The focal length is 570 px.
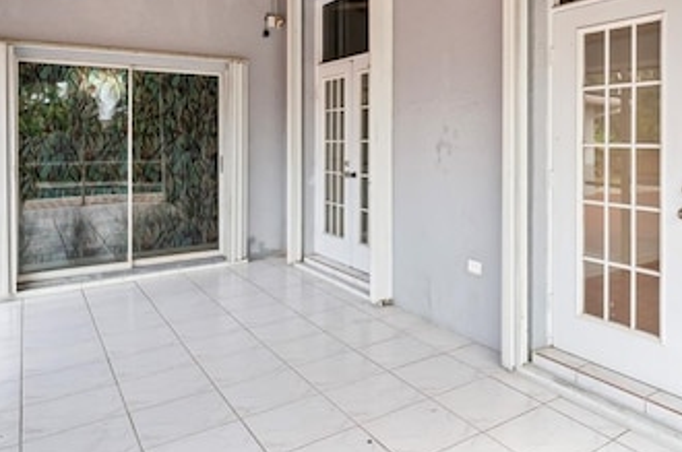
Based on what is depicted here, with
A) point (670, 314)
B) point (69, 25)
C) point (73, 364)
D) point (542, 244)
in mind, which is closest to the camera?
point (670, 314)

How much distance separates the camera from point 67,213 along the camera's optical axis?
5805 mm

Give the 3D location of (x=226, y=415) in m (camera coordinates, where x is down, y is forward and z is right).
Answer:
(0.87, 3.04, -0.50)

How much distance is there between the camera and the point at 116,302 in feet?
16.9

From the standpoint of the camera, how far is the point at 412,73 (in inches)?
161

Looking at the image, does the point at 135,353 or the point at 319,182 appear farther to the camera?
the point at 319,182

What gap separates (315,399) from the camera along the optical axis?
123 inches

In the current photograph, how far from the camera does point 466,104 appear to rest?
3.57 meters

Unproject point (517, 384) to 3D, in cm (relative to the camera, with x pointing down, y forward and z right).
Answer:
(84, 309, 96)

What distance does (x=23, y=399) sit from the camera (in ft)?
11.2

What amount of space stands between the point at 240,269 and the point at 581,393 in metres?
3.86

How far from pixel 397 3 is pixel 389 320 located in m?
2.35

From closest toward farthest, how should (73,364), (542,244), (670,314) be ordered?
(670,314), (542,244), (73,364)

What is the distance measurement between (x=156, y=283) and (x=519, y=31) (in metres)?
4.02

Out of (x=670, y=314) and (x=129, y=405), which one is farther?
(x=129, y=405)

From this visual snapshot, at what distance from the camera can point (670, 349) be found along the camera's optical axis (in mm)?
2583

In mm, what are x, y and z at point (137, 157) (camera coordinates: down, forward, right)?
(-692, 5928, -1869)

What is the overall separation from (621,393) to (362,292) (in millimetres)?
2518

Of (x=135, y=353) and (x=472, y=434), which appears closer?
(x=472, y=434)

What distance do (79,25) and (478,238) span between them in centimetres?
410

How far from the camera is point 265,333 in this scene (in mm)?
4165

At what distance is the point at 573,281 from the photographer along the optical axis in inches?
121

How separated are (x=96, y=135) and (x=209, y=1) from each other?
1.65 m
